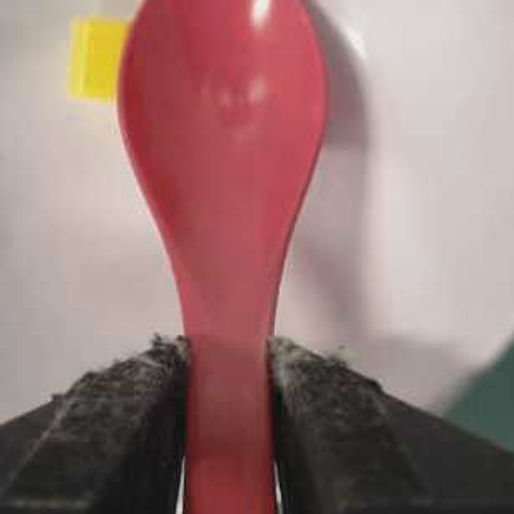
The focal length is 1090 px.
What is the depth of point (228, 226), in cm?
17.3
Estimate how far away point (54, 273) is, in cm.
23.0
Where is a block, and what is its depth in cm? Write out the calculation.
Pixel: (94, 61)
Edges: (88, 99), (102, 16)
Apparent span = sqrt((102 - 88)^2 + (99 - 16)^2) = 84 px
True span: about 1.7 cm
Distance from the camera = focal length * true span / apparent span = 1090 * 1.7 / 84 = 22.1 cm
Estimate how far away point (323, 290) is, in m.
0.21
